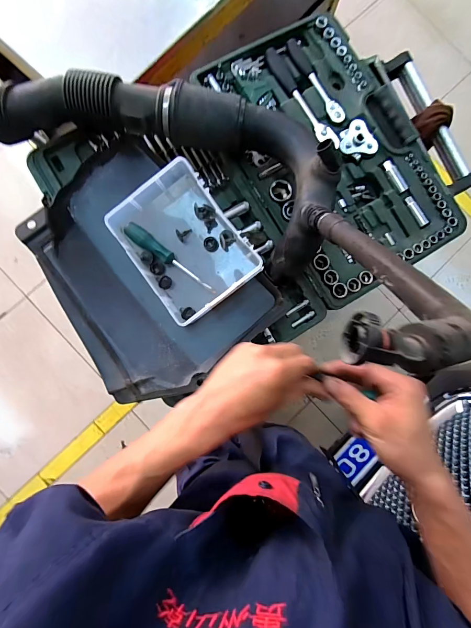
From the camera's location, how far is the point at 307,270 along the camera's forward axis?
1.911ft

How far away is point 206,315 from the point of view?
547 millimetres

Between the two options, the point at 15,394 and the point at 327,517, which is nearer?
the point at 327,517

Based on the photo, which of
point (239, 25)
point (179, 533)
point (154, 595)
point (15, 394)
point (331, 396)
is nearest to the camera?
point (154, 595)

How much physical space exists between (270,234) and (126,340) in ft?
1.04

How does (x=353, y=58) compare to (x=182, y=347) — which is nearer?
(x=182, y=347)

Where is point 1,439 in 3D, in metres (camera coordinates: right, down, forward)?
(-0.939, 0.505, 1.267)

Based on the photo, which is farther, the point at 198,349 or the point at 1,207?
the point at 1,207

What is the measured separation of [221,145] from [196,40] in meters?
0.28

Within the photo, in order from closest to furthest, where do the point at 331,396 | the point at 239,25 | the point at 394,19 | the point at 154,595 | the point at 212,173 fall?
the point at 154,595 → the point at 331,396 → the point at 212,173 → the point at 239,25 → the point at 394,19

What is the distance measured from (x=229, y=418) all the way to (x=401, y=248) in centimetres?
49.7

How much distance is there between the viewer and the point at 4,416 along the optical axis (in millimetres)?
1270

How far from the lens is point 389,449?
0.30 meters

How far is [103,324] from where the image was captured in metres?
0.51

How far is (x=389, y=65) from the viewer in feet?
2.27

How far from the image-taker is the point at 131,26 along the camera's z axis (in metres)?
0.59

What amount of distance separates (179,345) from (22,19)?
2.109 feet

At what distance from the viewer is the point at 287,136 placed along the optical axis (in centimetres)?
51.5

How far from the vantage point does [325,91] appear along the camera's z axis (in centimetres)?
62.0

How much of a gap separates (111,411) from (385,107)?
1.36m

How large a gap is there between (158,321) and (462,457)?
754mm

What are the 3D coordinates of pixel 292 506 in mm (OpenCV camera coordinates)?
(42, 142, 233)

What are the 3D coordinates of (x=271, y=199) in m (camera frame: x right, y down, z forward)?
(0.068, -0.213, 0.589)
